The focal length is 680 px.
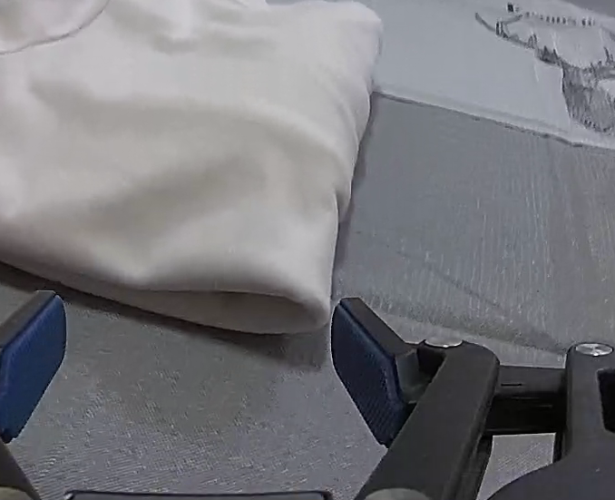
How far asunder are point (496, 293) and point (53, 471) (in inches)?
8.20

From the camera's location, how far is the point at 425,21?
576mm

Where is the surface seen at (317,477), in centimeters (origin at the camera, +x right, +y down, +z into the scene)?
(0.5, 7.9, 22.6)

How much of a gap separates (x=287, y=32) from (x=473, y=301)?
180 millimetres

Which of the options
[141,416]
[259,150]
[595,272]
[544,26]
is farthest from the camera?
[544,26]

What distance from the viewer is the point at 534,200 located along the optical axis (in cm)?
37.5

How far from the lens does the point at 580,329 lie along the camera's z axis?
0.979 ft

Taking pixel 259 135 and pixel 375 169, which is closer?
pixel 259 135

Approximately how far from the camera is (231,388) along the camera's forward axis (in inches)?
9.89

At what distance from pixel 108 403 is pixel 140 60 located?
18.5 centimetres

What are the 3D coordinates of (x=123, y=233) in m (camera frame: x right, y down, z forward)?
(-0.074, -0.006, 0.265)

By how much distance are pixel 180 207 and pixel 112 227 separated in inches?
1.12

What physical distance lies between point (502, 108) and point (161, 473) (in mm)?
351

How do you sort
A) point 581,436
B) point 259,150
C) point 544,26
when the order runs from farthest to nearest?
1. point 544,26
2. point 259,150
3. point 581,436

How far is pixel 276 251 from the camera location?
0.26 metres

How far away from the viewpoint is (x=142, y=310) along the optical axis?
27.2cm

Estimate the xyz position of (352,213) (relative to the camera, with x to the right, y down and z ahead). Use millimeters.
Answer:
(23, -18, 345)

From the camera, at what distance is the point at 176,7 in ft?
1.24

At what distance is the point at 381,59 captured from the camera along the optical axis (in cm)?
49.5

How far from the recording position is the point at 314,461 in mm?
232

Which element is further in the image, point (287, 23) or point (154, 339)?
point (287, 23)

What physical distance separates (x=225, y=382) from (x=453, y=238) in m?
0.15

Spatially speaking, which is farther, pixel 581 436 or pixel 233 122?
pixel 233 122
